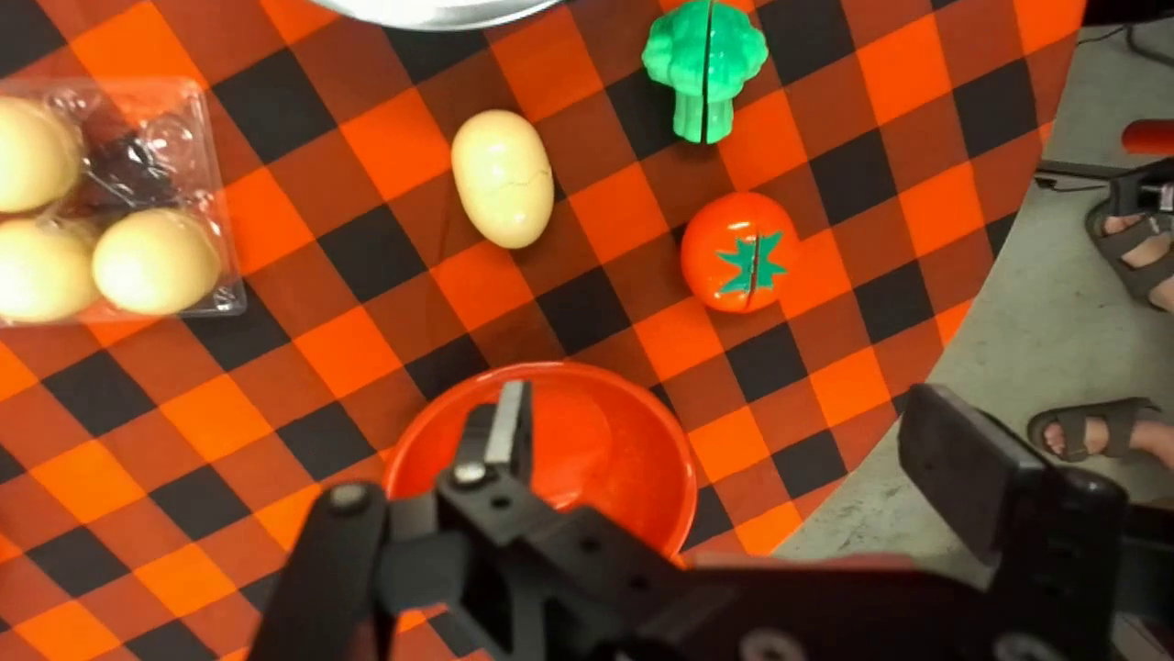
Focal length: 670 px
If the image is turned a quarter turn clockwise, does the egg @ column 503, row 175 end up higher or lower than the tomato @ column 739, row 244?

higher

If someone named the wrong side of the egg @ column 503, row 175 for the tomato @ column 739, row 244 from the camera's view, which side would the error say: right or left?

left

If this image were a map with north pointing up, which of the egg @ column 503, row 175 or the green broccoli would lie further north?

the green broccoli

